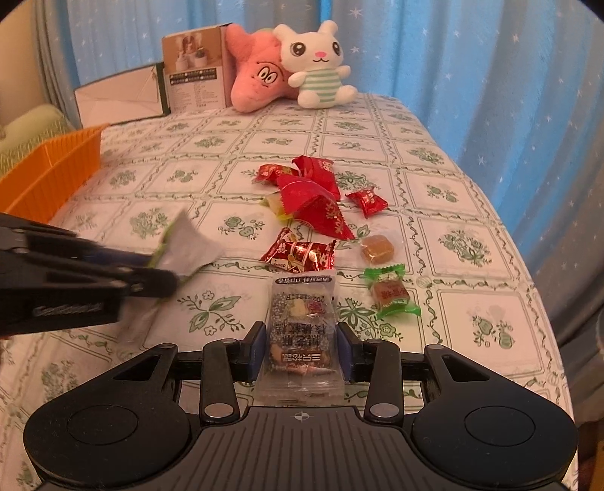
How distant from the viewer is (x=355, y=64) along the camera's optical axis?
21.95 inches

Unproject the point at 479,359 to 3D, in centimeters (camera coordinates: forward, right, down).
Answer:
(15.3, 11.9, 6.6)

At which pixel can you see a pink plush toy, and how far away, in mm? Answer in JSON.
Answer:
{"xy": [257, 76], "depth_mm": 447}

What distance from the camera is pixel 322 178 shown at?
0.885 ft

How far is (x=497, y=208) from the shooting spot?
0.695 metres

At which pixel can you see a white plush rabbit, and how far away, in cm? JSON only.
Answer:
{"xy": [321, 64], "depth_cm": 41.2}

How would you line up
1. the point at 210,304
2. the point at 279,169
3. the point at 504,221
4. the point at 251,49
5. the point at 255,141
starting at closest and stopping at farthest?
the point at 210,304, the point at 279,169, the point at 255,141, the point at 251,49, the point at 504,221

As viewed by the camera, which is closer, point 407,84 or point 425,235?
point 425,235

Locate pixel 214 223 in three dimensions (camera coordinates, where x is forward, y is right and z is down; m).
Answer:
(0.246, -0.078, -0.034)

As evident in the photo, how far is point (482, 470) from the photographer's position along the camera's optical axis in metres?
0.033

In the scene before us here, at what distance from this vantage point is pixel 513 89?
44.8cm

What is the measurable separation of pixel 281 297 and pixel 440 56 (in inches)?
29.06

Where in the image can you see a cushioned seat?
(30, 132)

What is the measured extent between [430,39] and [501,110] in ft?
0.839

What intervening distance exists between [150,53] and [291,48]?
688 millimetres

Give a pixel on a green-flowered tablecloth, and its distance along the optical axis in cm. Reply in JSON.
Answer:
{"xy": [434, 189], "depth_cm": 29.1}

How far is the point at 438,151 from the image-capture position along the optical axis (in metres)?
0.352

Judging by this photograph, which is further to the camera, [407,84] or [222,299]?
[407,84]

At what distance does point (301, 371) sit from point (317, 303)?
0.038 meters

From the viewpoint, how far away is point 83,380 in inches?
5.47

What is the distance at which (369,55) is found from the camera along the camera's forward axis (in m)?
0.533
